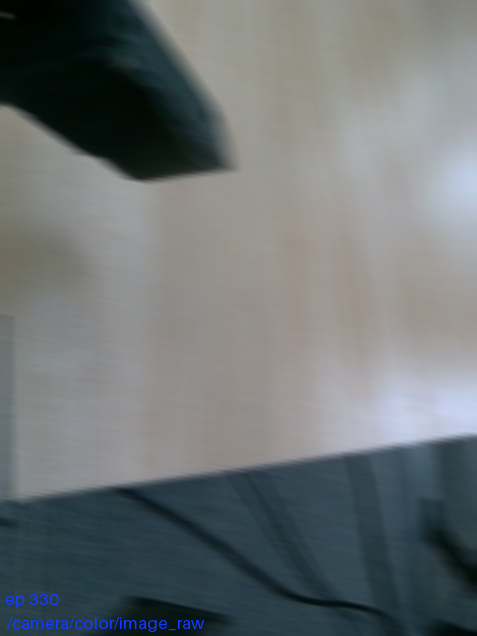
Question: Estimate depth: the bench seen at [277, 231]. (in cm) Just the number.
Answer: 15.4

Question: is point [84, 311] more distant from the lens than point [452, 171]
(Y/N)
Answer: N

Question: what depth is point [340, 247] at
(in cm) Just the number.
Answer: 17.3

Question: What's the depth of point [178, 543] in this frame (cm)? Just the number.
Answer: 73.2

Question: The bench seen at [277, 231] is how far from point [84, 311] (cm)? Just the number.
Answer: 7.4

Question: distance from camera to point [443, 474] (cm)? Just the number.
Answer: 120.9

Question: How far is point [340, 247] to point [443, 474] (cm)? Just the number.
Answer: 126.9

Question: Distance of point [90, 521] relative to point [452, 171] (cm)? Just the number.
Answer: 67.9

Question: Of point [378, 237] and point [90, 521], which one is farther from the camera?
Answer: point [90, 521]

